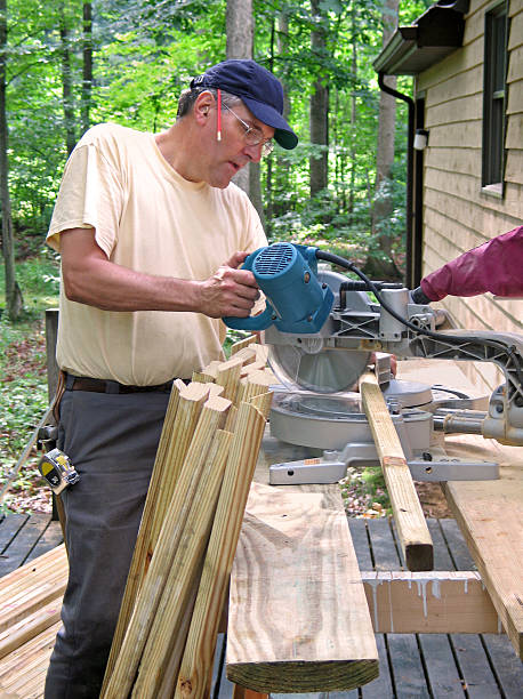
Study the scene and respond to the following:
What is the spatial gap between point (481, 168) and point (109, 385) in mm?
4494

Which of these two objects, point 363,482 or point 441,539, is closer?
point 441,539

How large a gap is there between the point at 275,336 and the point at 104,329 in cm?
56

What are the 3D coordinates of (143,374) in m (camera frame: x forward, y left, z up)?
(2.34, 0.34, -0.07)

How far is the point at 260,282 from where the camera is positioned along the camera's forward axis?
215 centimetres

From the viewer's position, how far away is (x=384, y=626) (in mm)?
1835

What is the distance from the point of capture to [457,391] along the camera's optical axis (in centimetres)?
304

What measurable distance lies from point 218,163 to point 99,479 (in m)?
0.98

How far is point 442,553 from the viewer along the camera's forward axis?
420 centimetres

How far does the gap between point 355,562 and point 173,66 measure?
12651 mm

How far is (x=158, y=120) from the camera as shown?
13812mm

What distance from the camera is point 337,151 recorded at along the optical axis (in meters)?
19.9

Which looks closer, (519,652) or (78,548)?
(519,652)

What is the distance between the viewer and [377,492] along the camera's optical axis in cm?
558

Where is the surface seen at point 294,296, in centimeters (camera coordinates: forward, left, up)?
(222, -9, 15)

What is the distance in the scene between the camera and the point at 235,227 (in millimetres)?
2609

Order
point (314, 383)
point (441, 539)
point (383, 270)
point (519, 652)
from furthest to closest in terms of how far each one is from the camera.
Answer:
point (383, 270) → point (441, 539) → point (314, 383) → point (519, 652)

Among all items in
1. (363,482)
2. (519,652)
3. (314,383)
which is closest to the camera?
(519,652)

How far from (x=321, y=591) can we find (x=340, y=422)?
0.91 metres

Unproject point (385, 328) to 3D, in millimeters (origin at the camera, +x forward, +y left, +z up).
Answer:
(2371, -366, 62)

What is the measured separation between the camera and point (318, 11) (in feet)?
51.1

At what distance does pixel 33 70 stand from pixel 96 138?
453 inches
